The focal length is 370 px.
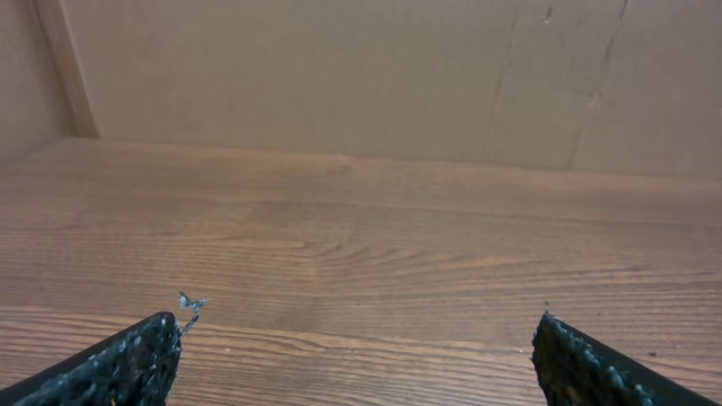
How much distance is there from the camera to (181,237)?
1.326 feet

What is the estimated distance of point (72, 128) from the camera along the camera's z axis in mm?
642

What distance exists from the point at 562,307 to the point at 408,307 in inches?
5.65

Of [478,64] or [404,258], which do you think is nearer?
[404,258]

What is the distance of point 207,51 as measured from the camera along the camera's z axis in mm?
563

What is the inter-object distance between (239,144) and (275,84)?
0.420ft

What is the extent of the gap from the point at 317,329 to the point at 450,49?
440 millimetres

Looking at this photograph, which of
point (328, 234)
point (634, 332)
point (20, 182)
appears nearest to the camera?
point (634, 332)

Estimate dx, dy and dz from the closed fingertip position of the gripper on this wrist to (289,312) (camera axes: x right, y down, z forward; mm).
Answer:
(-62, 61, 222)

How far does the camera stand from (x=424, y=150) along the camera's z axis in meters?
0.615

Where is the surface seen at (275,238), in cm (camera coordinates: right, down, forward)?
(-9.6, 3.9, 40.9)

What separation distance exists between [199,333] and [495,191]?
42.0cm

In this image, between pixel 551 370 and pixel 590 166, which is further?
pixel 590 166

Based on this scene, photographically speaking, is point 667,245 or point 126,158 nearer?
point 667,245

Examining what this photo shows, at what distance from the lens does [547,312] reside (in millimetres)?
329

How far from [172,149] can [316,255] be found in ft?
1.256

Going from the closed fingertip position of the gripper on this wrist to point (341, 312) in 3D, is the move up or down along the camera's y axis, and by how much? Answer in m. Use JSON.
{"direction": "down", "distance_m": 0.062}

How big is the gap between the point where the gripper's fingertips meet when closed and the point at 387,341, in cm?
21.6

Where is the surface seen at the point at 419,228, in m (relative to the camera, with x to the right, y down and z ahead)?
(0.068, 0.030, 0.440)

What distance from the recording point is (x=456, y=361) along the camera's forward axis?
0.924 ft

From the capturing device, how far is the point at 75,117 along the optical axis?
633mm

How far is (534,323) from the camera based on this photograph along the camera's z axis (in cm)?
31.9

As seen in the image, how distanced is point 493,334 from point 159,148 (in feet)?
1.920

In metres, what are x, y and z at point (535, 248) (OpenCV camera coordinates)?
(0.196, 0.051, 0.413)

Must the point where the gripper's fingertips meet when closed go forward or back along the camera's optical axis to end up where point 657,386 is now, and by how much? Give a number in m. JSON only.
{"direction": "back", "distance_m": 0.035}

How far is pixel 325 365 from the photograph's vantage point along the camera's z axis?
274mm

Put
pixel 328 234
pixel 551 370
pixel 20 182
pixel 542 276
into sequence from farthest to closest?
pixel 20 182
pixel 328 234
pixel 542 276
pixel 551 370
